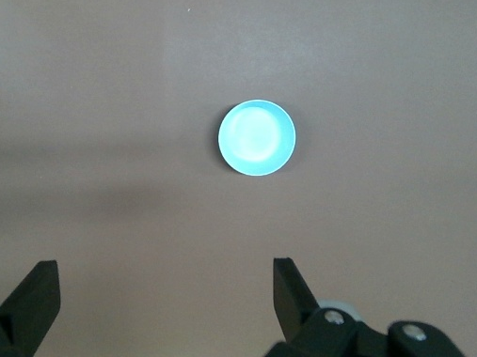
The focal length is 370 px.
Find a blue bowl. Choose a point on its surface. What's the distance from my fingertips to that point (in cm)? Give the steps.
Where the fingertips would meet: pixel (166, 265), depth ≈ 16.4 cm
Blue bowl: pixel (258, 136), depth ≈ 60.3 cm
Forward = object depth − fingertip depth = 60.3 − 16.4 = 43.9 cm
Right of the fingertips ≈ 12.3 cm
Down from the fingertips ≈ -5.4 cm
Straight-line distance = √(forward² + right² + down²) = √(43.9² + 12.3² + (-5.4)²) = 45.9 cm
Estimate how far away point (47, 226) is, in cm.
63.7
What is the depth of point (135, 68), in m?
0.606
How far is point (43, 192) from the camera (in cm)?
63.1
